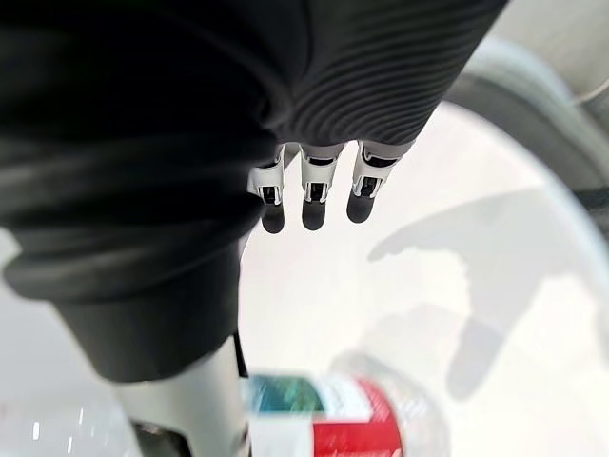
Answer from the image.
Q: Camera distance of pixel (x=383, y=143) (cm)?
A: I'd estimate 9.4 centimeters.
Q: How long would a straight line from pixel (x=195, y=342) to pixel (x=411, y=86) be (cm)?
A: About 7.3 centimeters.
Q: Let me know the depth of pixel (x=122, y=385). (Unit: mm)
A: Depth: 64 millimeters.
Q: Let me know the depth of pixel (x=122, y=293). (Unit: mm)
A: It's 49 millimeters away.
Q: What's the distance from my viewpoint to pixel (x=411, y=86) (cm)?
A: Depth: 6.4 centimeters.
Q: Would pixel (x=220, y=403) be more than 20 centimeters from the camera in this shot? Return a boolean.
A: false
